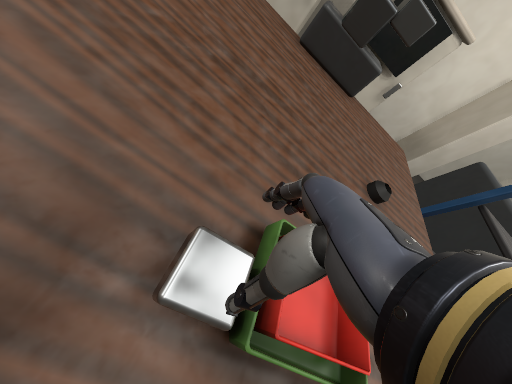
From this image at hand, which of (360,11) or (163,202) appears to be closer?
(163,202)

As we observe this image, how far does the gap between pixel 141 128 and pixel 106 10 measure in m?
0.27

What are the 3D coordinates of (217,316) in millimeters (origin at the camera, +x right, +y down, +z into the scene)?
(-41, 132, 192)

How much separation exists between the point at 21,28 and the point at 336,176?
2.222 feet

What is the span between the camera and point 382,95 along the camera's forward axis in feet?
7.89

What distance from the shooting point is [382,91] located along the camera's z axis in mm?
2374

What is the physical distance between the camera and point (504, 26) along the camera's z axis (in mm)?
2613

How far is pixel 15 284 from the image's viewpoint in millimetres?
165

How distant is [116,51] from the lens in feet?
1.04

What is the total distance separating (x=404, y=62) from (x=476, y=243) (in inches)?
80.43

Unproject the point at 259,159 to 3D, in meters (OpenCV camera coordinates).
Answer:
(0.008, -0.073, 0.404)

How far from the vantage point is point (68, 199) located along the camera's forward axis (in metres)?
0.21

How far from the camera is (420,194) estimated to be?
241.7 centimetres

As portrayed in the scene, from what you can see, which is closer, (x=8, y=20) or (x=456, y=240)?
(x=8, y=20)

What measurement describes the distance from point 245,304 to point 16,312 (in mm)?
207

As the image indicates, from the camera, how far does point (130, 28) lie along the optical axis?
0.35 meters

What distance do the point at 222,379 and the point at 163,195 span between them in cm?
24.5

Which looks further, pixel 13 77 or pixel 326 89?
pixel 326 89

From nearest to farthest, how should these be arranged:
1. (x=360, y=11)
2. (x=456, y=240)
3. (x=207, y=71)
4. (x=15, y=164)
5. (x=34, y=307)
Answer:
1. (x=34, y=307)
2. (x=15, y=164)
3. (x=207, y=71)
4. (x=360, y=11)
5. (x=456, y=240)

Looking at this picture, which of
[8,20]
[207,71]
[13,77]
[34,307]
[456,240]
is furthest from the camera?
[456,240]

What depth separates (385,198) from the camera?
0.61 m

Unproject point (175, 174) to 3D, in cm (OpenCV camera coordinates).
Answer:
(-12.7, -2.8, 28.6)

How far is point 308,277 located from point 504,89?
5213mm
